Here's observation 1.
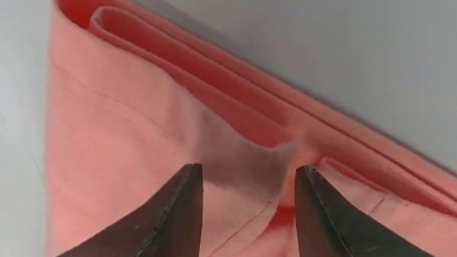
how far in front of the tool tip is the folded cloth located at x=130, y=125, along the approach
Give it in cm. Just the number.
2.3

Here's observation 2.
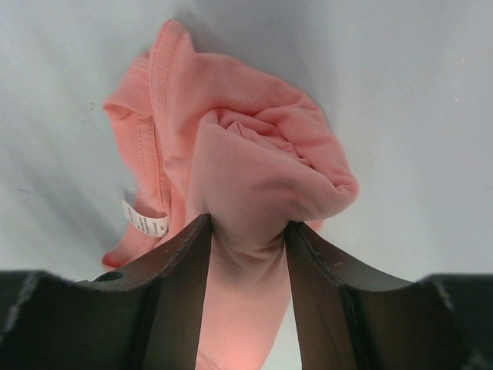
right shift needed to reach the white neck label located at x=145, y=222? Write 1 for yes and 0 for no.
0

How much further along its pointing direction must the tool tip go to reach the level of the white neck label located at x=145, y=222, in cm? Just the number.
3.8

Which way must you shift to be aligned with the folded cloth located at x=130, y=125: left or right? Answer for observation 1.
left

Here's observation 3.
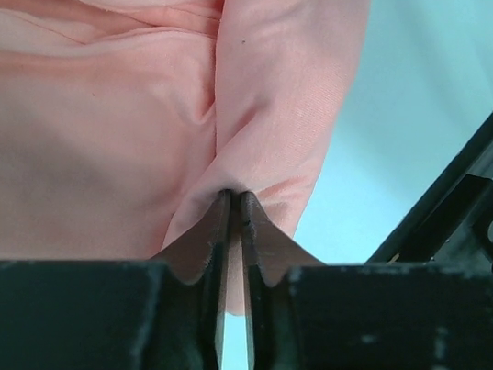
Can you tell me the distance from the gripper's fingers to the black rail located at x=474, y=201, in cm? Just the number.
19.6

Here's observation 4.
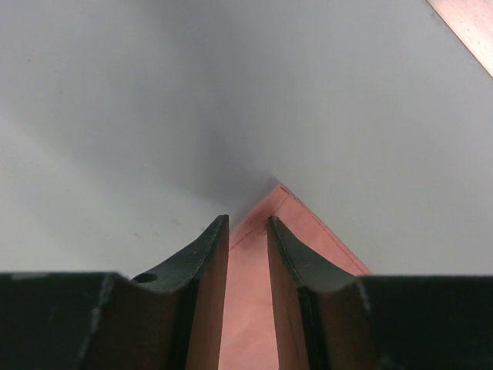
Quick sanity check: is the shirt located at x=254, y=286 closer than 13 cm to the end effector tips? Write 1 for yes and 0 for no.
1

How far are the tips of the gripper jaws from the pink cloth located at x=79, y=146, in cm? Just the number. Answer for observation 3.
6.3

